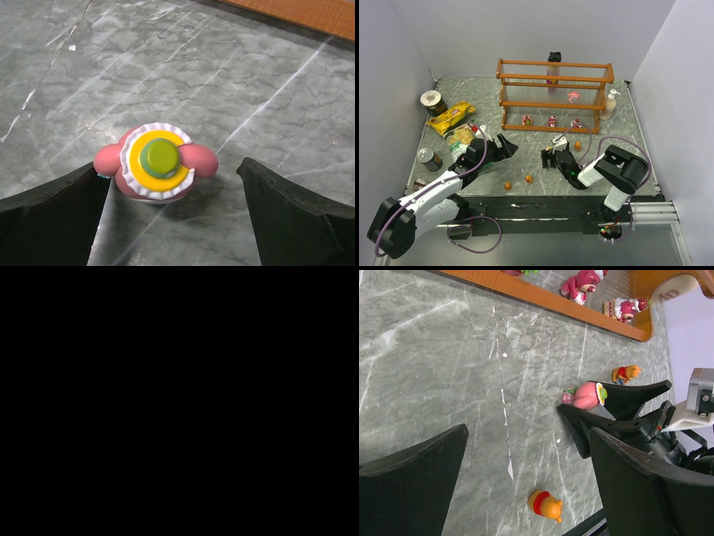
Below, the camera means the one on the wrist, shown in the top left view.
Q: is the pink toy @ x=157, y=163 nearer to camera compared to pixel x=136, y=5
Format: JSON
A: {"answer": true}
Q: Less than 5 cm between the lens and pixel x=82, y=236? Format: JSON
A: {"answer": false}
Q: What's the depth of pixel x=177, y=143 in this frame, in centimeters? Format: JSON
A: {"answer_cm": 10.9}
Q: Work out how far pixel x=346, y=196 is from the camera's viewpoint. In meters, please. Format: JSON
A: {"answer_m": 0.140}
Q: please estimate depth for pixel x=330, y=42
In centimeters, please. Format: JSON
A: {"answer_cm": 17.0}
